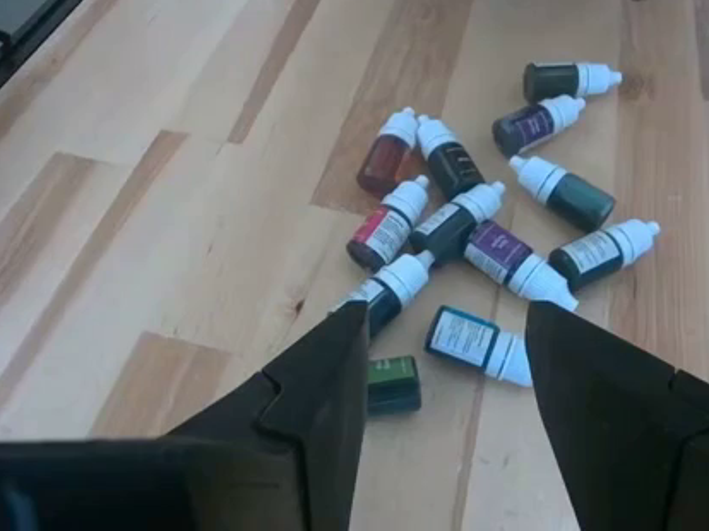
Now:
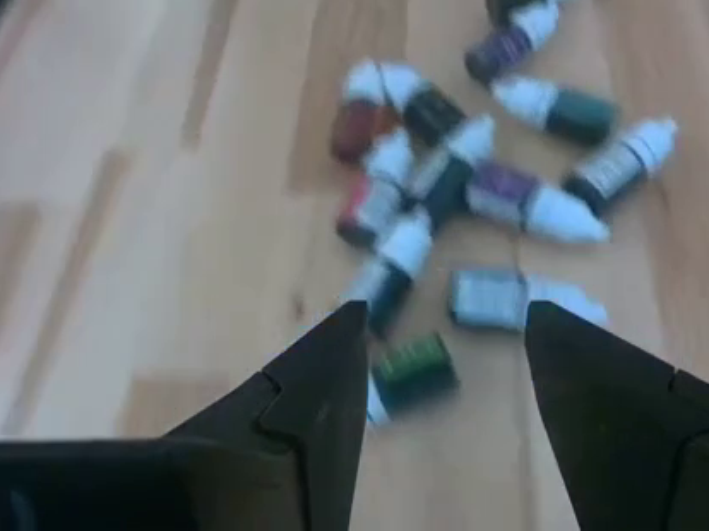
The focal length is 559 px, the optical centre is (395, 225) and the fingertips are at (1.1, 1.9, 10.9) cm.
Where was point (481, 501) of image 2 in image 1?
[417, 510]
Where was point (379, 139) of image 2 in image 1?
[401, 176]
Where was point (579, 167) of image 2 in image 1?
[566, 244]
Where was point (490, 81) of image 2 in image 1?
[509, 150]
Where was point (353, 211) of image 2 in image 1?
[365, 235]
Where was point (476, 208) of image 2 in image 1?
[471, 257]
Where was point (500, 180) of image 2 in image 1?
[497, 239]
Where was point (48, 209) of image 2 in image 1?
[99, 169]
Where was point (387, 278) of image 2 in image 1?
[382, 300]
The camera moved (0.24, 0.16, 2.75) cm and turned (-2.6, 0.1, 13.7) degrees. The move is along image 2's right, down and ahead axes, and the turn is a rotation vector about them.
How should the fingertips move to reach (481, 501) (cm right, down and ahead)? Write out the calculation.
Match in image 1: (417, 510)
Lens distortion: small
Corrected for the turn = (417, 510) rotated by (2.6, -0.1, -13.7) degrees = (478, 466)
Parallax in y = 466 - 501 = -35 px
Pixels from centre = 466 - 225 = 241 px
Depth = (focal length * move down - pixels from centre * move ahead) / parallax = (559 * 0.16 - 241 * 2.75) / (-35) = (89.44 - 662.75) / (-35) = -573.31 / (-35) = 16.4 cm
Right of the camera = (x - centre x) * depth / focal length = (481 - 395) * 16.4 / 559 = 2.5 cm
Down from the camera = (y - centre y) * depth / focal length = (501 - 225) * 16.4 / 559 = 8.1 cm
Offset = (right, down, depth) - fingertips = (2.5, 8.1, 16.4) - (1.1, 1.9, 10.9) = (1.4, 6.2, 5.5) cm
Between the fingers? no
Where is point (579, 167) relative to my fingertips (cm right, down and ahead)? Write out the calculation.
Match in image 1: (566, 244)
Lens distortion: small
Corrected for the turn = (566, 244) rotated by (2.6, -0.1, -13.7) degrees = (562, 178)
Parallax in x = 562 - 579 = -17 px
Pixels from centre = 562 - 395 = 167 px
Depth = (focal length * move right - pixels from centre * move ahead) / parallax = (559 * 0.24 - 167 * 2.75) / (-17) = (134.16 - 459.25) / (-17) = -325.09 / (-17) = 19.1 cm
Right of the camera = (x - centre x) * depth / focal length = (579 - 395) * 19.1 / 559 = 6.3 cm
Down from the camera = (y - centre y) * depth / focal length = (167 - 225) * 19.1 / 559 = -2.0 cm
Offset = (right, down, depth) - fingertips = (6.3, -2.0, 19.1) - (1.1, 1.9, 10.9) = (5.2, -3.9, 8.2) cm
Between the fingers? no
